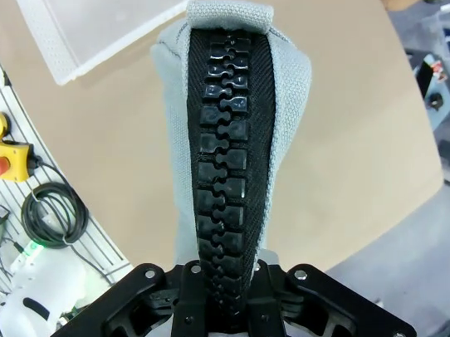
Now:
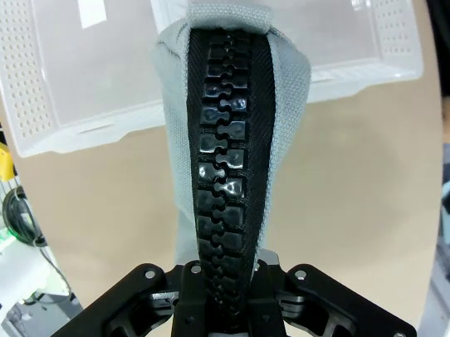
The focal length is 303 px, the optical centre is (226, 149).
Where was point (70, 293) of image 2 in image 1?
hidden
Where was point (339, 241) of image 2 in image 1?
[340, 86]
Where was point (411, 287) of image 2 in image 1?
[414, 117]
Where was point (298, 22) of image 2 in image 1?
out of view
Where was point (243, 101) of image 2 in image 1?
moved
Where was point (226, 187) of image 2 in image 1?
moved
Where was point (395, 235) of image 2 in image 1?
[378, 69]
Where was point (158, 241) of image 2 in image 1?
hidden
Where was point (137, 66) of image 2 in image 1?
out of view
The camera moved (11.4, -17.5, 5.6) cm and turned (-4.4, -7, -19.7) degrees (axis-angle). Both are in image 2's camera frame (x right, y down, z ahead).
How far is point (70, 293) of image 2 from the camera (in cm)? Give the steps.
Match in image 1: hidden, so can't triangulate
Estimated depth ≈ 63.0 cm
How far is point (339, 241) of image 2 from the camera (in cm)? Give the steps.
Match in image 1: (340, 86)
Lens distortion: too large to triangulate
Estimated depth ≈ 35.7 cm
